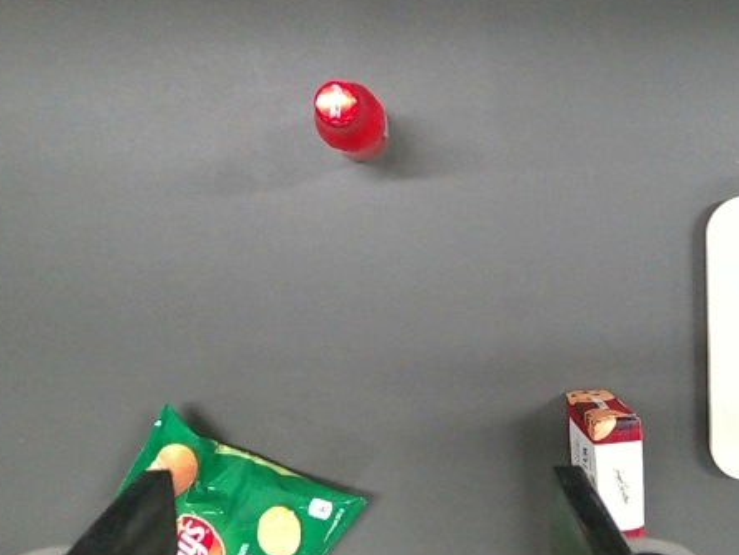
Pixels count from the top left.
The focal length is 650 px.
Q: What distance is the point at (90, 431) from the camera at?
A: 25.1 inches
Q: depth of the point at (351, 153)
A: 19.6 inches
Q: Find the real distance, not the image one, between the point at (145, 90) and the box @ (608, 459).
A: 20.4 inches
